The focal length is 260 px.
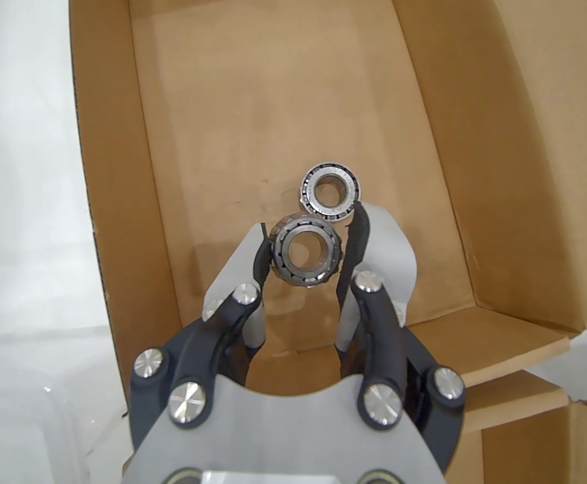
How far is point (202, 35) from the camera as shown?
0.172 meters

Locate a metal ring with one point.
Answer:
[305,254]

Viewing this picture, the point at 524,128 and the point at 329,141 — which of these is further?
the point at 329,141

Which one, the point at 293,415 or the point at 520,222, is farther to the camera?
the point at 520,222

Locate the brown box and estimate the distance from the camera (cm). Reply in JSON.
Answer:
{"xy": [262, 85], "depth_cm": 17.2}

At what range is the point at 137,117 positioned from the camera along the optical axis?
16.4 cm

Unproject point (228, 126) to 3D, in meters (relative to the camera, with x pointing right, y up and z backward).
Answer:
(-0.045, 0.079, -0.172)

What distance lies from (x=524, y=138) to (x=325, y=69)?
129 millimetres

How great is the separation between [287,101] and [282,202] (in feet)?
0.233

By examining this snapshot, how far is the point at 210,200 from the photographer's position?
0.565 ft

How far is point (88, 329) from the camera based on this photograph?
0.176 metres

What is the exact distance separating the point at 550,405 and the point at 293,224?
142 mm

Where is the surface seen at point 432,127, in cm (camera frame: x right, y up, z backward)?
(9.5, 7.8, -16.9)

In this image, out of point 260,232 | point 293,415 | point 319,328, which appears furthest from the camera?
point 319,328

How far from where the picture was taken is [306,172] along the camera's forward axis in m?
0.172

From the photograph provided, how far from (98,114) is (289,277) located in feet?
0.423

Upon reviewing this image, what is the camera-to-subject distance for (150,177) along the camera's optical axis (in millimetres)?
168

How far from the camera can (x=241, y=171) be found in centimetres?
17.2

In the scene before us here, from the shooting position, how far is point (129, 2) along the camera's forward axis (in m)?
0.173
